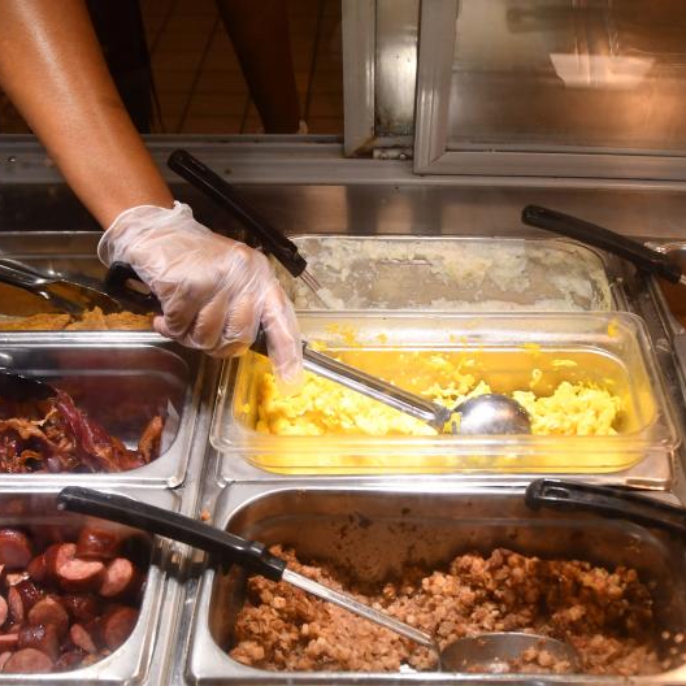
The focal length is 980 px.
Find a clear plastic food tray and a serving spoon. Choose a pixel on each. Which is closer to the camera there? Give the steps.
Clear plastic food tray: pixel (499, 367), depth ≈ 72.7 cm
Serving spoon: pixel (281, 572), depth ≈ 57.3 cm
Compare the depths: 57.3 < 72.7
Closer to the camera: serving spoon
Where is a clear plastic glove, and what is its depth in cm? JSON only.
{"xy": [204, 285], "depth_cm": 62.5}
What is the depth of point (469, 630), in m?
0.634
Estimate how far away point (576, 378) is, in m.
0.731
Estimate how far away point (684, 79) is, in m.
0.821
